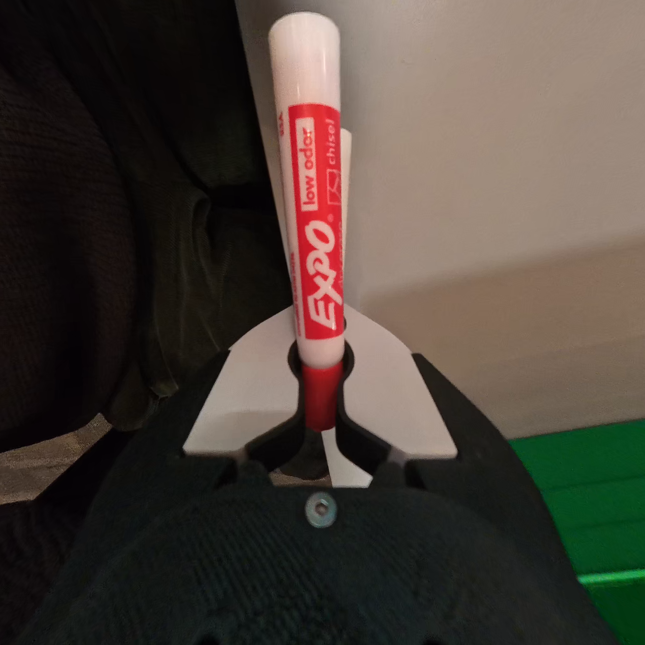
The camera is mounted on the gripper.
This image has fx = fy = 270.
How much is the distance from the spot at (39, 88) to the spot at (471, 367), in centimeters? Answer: around 34.4 cm
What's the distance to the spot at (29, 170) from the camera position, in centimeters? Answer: around 15.8 cm
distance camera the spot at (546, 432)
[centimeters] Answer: around 22.0 cm
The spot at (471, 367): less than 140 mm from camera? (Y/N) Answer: N
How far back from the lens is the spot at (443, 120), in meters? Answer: around 0.164 m
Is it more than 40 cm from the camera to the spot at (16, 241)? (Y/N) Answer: N
